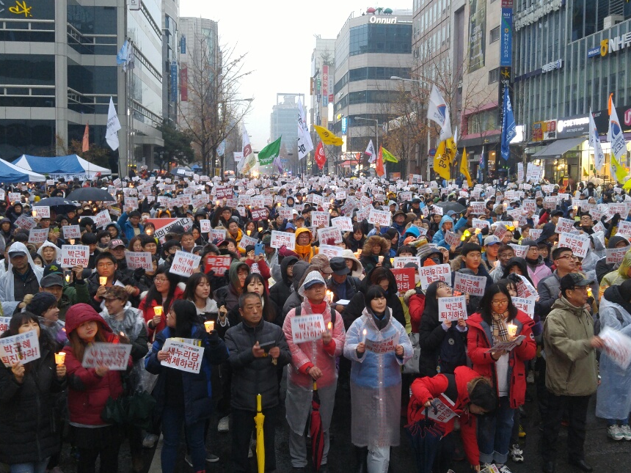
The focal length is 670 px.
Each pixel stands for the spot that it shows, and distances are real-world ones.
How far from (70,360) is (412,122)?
51417 mm

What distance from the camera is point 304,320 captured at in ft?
18.3

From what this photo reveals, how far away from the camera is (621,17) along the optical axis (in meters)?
43.4

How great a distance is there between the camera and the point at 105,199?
1930 centimetres

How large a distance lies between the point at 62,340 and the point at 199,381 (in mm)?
1123

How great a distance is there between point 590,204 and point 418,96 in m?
29.8

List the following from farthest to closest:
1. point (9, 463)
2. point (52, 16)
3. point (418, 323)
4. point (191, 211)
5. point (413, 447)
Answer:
point (52, 16) → point (191, 211) → point (418, 323) → point (413, 447) → point (9, 463)

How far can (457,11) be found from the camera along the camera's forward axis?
220 feet

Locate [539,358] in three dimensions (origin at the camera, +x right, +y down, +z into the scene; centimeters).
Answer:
(245, 133, 733)

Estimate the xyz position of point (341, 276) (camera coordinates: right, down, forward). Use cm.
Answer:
(29, 44, 736)

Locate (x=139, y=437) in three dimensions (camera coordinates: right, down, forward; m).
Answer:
(-1.62, 1.86, 6.30)

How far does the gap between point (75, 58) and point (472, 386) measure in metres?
50.5

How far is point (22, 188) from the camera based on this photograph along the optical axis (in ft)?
97.9

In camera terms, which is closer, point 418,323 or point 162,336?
point 162,336

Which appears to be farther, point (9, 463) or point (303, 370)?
point (303, 370)

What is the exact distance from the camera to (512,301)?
620 cm

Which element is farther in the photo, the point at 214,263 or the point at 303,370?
the point at 214,263

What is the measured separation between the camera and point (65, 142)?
46.1 m

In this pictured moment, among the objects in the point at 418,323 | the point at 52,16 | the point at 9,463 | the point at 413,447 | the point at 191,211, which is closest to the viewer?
the point at 9,463

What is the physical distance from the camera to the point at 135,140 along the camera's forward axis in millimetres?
61348

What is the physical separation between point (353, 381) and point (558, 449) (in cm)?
227

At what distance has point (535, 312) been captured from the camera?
24.2 feet

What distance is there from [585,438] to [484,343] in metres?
1.65
